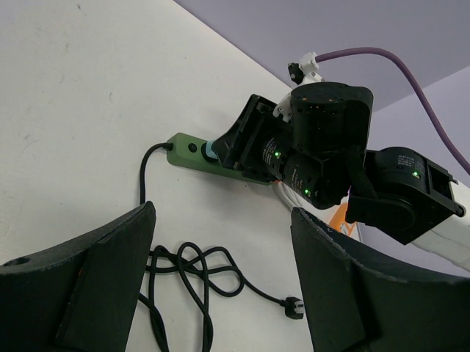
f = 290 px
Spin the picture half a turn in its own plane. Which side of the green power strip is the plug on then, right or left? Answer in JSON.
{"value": "left"}
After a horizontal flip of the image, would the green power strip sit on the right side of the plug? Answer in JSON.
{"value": "yes"}
